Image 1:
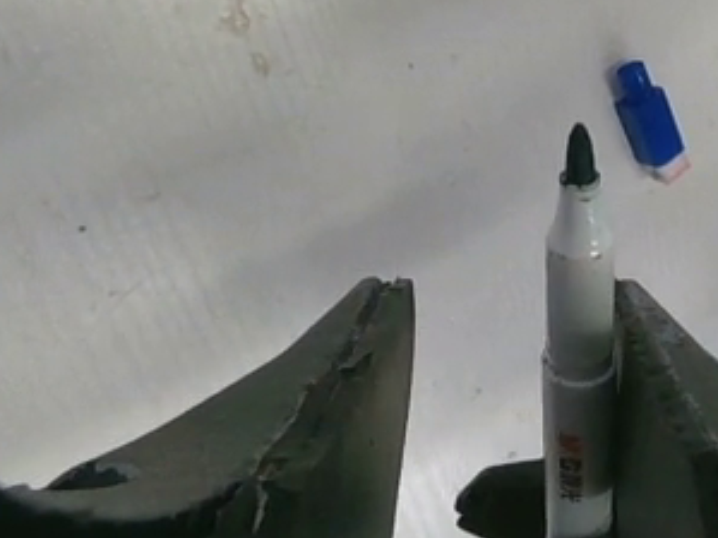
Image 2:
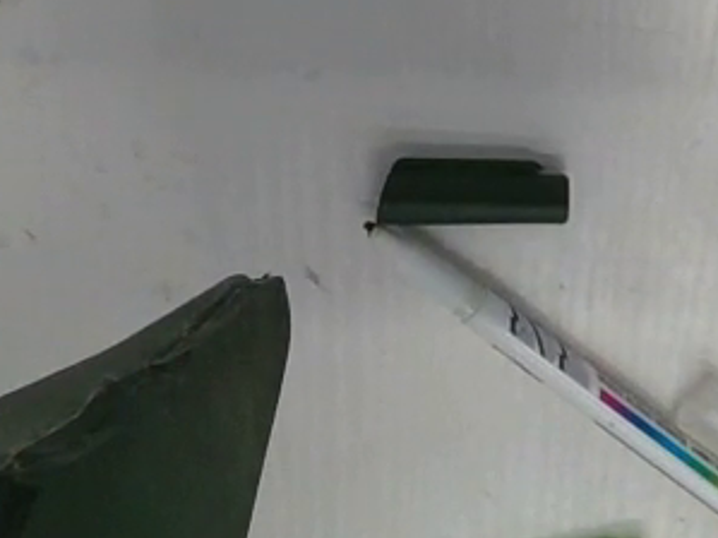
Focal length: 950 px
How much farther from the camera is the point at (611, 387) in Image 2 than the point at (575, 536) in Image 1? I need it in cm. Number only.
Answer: 7.8
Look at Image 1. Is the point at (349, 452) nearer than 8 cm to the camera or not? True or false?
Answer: false
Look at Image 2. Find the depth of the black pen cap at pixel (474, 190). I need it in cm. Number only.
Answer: 20.1
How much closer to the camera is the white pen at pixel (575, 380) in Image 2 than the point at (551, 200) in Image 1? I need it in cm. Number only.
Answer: 6.9
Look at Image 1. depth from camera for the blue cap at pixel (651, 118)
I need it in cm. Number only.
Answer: 27.9
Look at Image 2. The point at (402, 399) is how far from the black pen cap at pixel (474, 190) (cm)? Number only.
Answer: 6.1
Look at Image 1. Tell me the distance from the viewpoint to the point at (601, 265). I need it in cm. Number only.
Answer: 11.6
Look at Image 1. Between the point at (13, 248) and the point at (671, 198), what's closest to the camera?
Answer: point at (13, 248)
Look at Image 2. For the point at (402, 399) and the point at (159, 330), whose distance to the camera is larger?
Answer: point at (402, 399)
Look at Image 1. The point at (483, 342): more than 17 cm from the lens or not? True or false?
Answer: true
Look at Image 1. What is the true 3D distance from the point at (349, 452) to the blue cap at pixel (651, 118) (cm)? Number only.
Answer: 21.3
